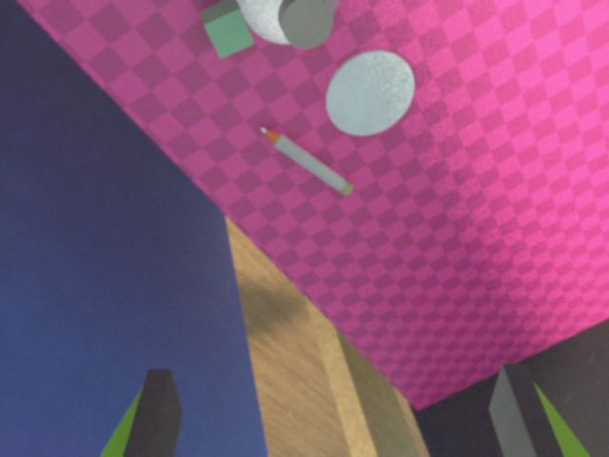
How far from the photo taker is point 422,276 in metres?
0.751

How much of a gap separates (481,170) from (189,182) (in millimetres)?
1072

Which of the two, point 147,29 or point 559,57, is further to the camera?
point 559,57

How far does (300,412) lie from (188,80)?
8.273 ft

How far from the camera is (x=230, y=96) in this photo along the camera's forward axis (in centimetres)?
51.1

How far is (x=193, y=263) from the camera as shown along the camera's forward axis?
1.298 m

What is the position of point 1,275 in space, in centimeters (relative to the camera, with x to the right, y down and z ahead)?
(-40.3, 6.3, 72.5)

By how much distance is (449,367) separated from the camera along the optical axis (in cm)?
92.8

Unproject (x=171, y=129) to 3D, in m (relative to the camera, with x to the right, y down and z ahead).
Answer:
(-0.126, -0.095, 0.520)

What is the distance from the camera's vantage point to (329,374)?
1.798 meters

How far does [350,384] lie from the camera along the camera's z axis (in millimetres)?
1739

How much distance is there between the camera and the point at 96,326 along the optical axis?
0.848 meters

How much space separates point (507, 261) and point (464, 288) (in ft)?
0.231

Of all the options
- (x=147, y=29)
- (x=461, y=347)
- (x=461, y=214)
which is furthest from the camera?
(x=461, y=347)

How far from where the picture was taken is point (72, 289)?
2.765 ft

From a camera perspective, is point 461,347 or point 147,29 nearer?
point 147,29

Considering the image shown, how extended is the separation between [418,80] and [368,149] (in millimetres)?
87
